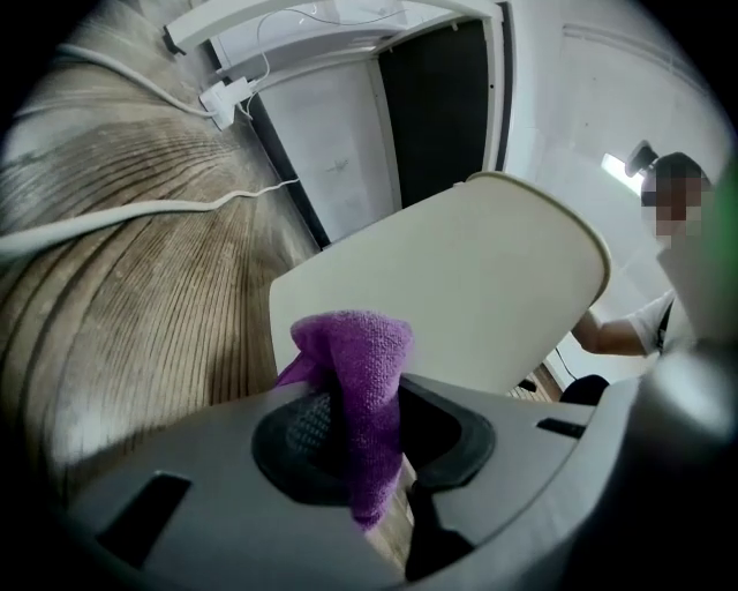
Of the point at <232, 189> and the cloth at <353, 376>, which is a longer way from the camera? the point at <232, 189>
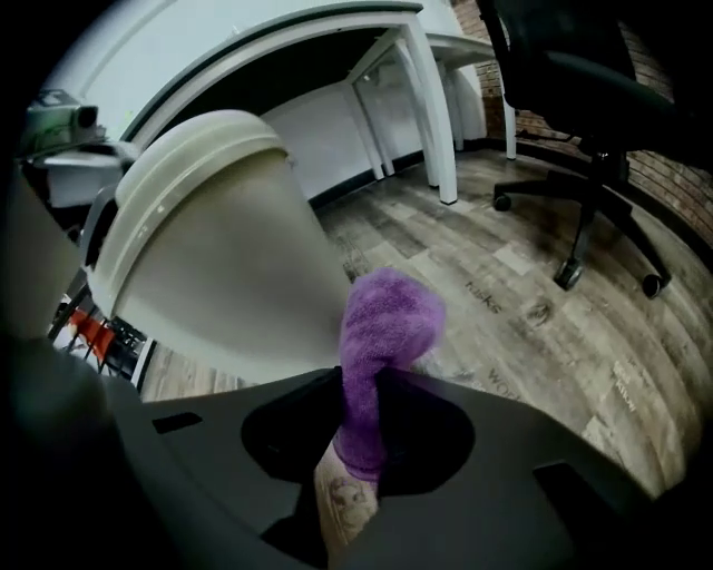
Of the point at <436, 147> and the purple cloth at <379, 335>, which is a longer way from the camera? the point at <436, 147>
